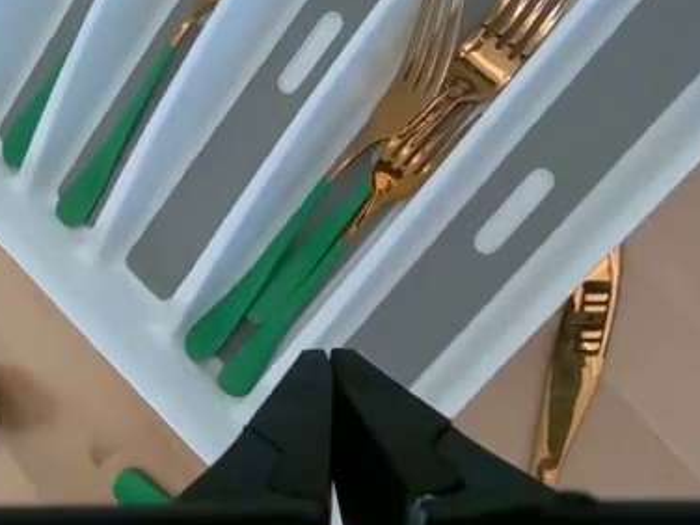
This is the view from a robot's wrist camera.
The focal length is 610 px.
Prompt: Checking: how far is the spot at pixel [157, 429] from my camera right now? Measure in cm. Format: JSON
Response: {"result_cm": 31.9}

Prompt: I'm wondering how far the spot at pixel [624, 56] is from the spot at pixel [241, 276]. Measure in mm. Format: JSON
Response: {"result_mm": 191}

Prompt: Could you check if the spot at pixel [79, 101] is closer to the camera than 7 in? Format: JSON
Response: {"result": false}

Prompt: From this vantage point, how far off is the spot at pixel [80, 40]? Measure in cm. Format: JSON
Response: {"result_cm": 28.8}

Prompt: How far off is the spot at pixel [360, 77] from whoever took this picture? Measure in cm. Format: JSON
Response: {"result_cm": 27.7}

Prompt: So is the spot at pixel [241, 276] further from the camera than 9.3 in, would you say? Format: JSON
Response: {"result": true}

